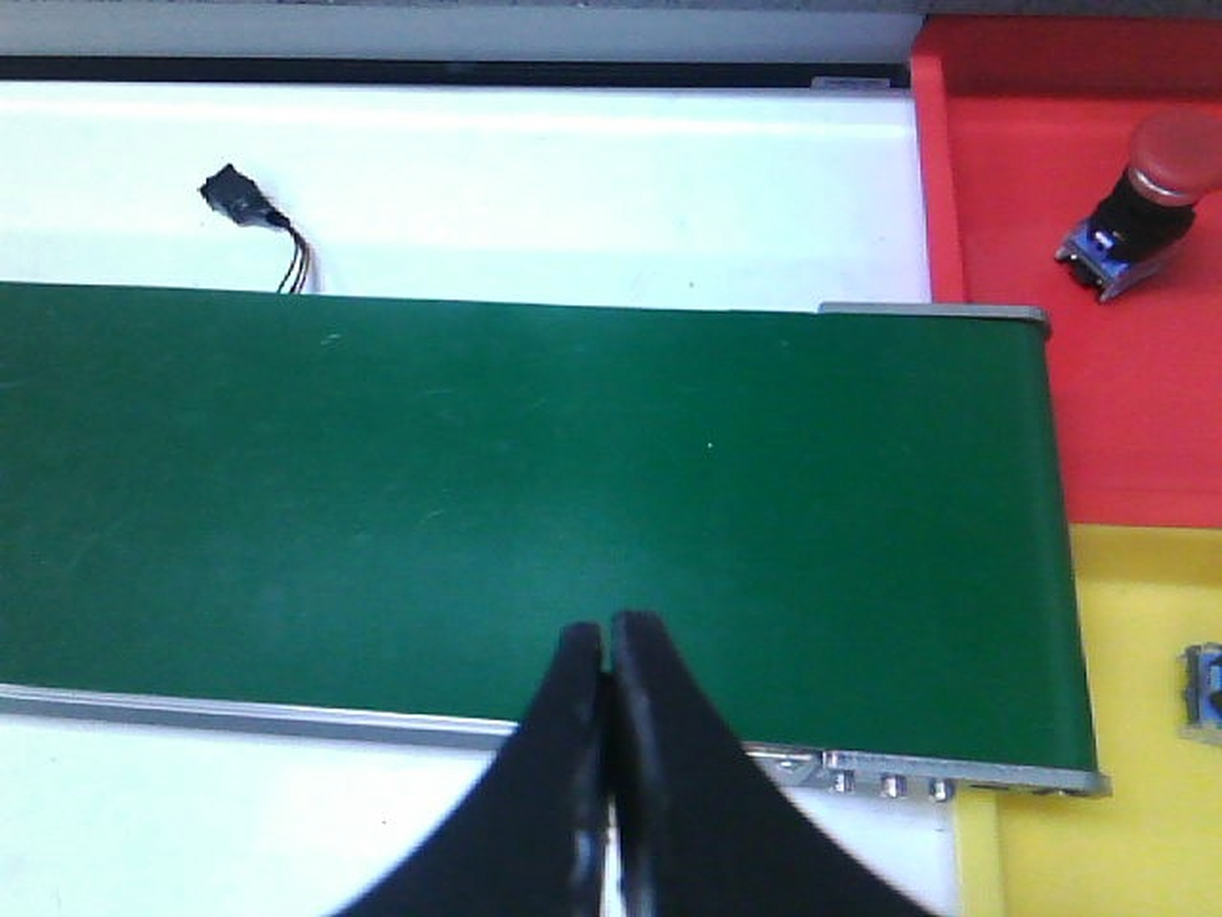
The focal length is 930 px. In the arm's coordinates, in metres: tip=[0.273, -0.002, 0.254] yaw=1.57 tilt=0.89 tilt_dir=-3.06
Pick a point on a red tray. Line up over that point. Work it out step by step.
Red tray: pixel (1028, 104)
Spot straight below the gripper: (688, 851)
Offset right in the image ≈ 0.180 m
Offset up in the image ≈ 0.325 m
Image right, in the arm's axes = (cos(yaw), sin(yaw)) = (cos(1.57), sin(1.57)) = (0.001, 1.000)
Image up, in the arm's axes = (-sin(yaw), cos(yaw)) = (-1.000, 0.001)
Move = offset right × image right + offset up × image up = 0.180 × (0.001, 1.000) + 0.325 × (-1.000, 0.001) = (-0.325, 0.180) m
Goal = tip + move = (0.273, -0.002) + (-0.325, 0.180) = (-0.052, 0.178) m
Distance to move = √((-0.325)² + 0.180²) = 0.372 m
Lined up before the move (within 0.02 m)? 0.372 ≥ 0.02, so no
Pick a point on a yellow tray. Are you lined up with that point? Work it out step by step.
Yellow tray: pixel (1138, 851)
Spot straight below the gripper: (688, 851)
Offset right in the image ≈ 0.145 m
Offset up in the image ≈ 0.002 m
Image right, in the arm's axes = (cos(yaw), sin(yaw)) = (cos(1.57), sin(1.57)) = (0.001, 1.000)
Image up, in the arm's axes = (-sin(yaw), cos(yaw)) = (-1.000, 0.001)
Move = offset right × image right + offset up × image up = 0.145 × (0.001, 1.000) + 0.002 × (-1.000, 0.001) = (-0.002, 0.145) m
Goal = tip + move = (0.273, -0.002) + (-0.002, 0.145) = (0.271, 0.143) m
Distance to move = √((-0.002)² + 0.145²) = 0.145 m
Lined up (within 0.02 m)? 0.145 ≥ 0.02, so no
